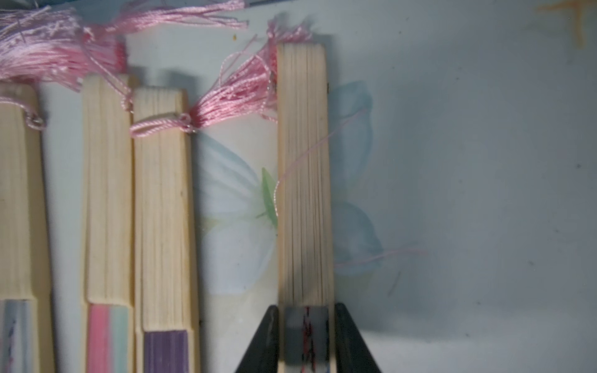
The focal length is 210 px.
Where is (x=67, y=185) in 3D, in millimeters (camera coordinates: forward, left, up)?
(108, 120, 3)

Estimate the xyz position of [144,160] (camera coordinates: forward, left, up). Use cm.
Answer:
(10.0, 7.4, 1.4)

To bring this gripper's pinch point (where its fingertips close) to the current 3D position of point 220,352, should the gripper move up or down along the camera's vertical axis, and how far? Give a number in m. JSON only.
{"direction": "down", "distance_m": 0.023}

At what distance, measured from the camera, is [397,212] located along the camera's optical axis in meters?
0.10

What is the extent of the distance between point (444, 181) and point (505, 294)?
0.169 ft

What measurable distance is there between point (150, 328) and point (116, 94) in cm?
10.5

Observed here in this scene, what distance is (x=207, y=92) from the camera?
103mm

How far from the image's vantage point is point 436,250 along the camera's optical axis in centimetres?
9.3

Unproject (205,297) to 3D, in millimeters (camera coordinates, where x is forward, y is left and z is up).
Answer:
(104, 47, -49)

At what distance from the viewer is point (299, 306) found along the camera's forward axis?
8.6 centimetres

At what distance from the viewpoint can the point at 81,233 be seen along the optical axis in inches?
3.89

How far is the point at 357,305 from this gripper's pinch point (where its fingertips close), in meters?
0.03

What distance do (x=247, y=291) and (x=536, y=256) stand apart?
0.420ft

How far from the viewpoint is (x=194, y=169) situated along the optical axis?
104 millimetres

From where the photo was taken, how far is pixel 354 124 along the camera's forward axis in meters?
0.10

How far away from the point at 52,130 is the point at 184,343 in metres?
0.12

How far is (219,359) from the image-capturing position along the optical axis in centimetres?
10.3

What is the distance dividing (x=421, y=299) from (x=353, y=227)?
0.04 metres

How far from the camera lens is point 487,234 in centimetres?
9.1

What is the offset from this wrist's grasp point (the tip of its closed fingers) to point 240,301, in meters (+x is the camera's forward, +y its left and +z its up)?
(0.006, 0.030, 0.001)

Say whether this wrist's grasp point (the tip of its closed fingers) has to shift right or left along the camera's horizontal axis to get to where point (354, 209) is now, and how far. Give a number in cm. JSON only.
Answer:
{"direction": "right", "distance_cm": 2.5}

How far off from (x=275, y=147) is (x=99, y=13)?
0.11 metres
